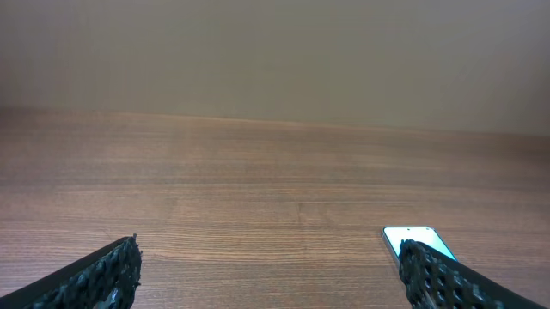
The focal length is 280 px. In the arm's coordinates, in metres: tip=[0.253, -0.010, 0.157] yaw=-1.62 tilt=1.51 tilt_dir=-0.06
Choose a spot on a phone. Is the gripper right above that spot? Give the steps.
Phone: pixel (423, 234)
Spot straight below the gripper: below the image
Gap right in the image ≈ 0.201 m
Gap up in the image ≈ 0.185 m
Image right, in the arm's axes = (cos(yaw), sin(yaw)) = (cos(-1.62), sin(-1.62)) = (-0.049, -0.999)
Image up, in the arm's axes = (-sin(yaw), cos(yaw)) = (0.999, -0.049)
Move = gap right × image right + gap up × image up = 0.201 × (-0.049, -0.999) + 0.185 × (0.999, -0.049) = (0.175, -0.210) m
Target = tip + move = (0.253, -0.010) + (0.175, -0.210) = (0.428, -0.220) m
Distance to move = √(0.175² + (-0.210)²) = 0.273 m
Lined up (within 0.02 m)? 0.273 ≥ 0.02, so no
